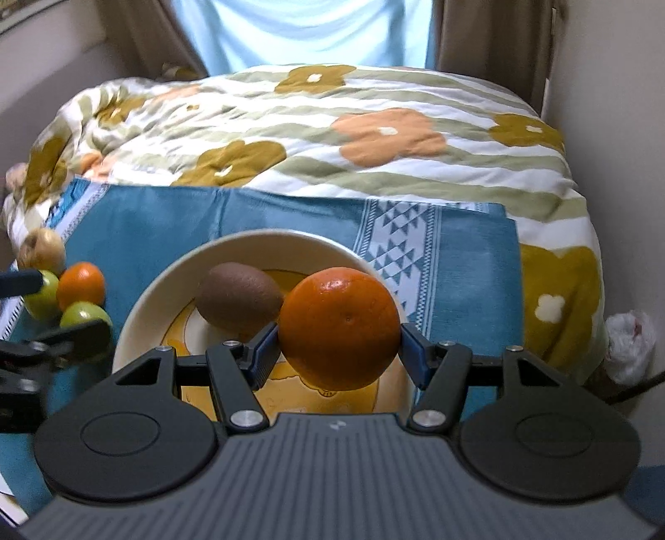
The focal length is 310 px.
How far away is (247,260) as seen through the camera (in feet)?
0.78

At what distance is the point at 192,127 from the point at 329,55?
0.82 metres

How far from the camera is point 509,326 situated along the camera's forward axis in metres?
0.19

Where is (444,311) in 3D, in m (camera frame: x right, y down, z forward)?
(0.078, 0.041, 0.213)

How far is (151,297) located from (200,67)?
68.18 inches

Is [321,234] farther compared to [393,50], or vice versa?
[393,50]

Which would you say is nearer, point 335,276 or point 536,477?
point 536,477

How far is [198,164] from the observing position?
746 mm

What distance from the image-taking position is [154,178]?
2.444 feet

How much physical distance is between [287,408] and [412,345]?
109mm

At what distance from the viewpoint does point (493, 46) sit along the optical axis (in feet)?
3.07

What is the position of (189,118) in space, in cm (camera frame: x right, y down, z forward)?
(-51.0, -47.5, 91.7)

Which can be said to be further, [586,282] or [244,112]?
[244,112]

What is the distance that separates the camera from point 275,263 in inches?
9.35

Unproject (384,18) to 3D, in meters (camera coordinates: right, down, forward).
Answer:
(0.221, -1.080, 1.102)

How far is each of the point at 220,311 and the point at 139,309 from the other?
71 mm

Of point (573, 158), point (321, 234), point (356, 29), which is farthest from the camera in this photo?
point (356, 29)

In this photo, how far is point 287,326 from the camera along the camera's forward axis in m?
0.12

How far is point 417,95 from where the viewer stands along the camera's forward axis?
841 millimetres

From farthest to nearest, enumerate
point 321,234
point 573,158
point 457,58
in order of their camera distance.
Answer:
point 457,58 > point 573,158 > point 321,234

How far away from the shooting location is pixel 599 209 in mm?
642

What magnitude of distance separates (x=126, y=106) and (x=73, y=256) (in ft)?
3.74

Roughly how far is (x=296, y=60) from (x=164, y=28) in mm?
790
